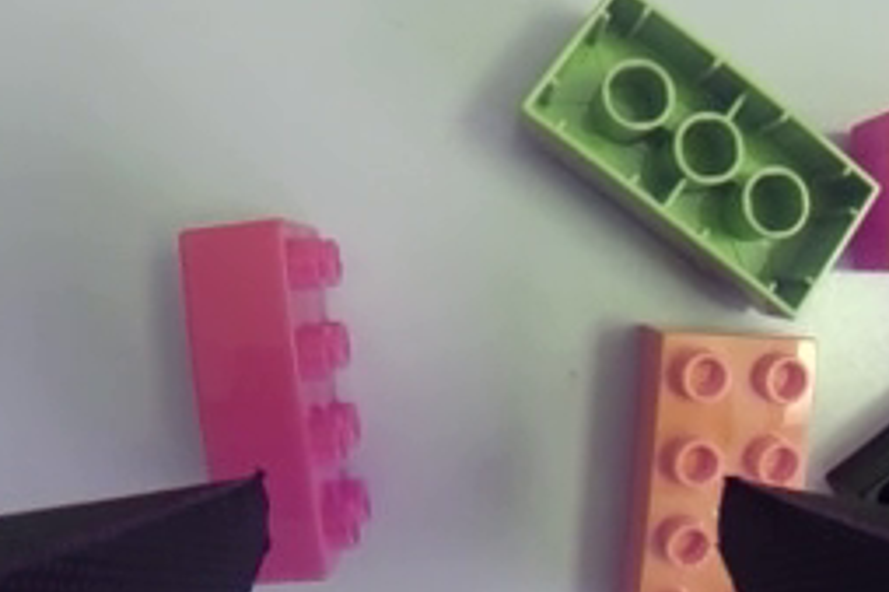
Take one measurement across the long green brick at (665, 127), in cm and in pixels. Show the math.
Physical size ≈ 6.5 cm
Opposite edges: (567, 51), (836, 258)
Size in pixels = √((836 - 567)² + (258 - 51)²) = 339 px
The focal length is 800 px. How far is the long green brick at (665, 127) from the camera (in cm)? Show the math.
Distance = focal length · physical size / size in pixels = 800 · 6.5 / 339 = 15.3 cm
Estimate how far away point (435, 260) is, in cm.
16.0
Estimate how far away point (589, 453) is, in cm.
16.2
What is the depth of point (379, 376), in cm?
16.0
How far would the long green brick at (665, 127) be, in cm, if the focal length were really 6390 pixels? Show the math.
Distance = focal length · physical size / size in pixels = 6390 · 6.5 / 339 = 122.5 cm
